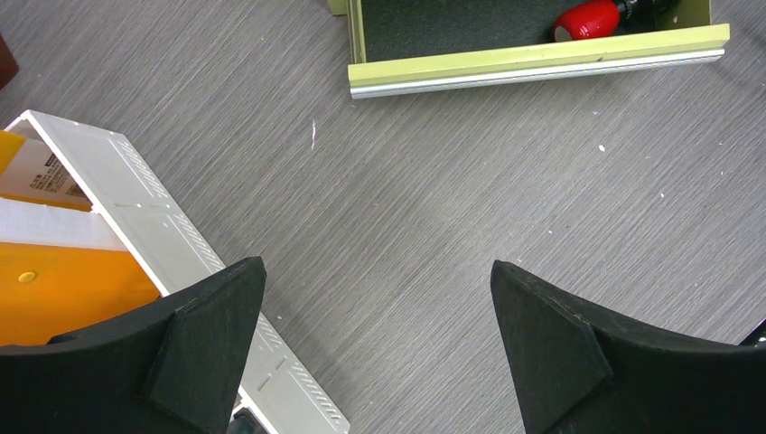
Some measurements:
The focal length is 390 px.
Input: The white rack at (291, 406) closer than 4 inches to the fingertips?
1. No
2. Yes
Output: 1.
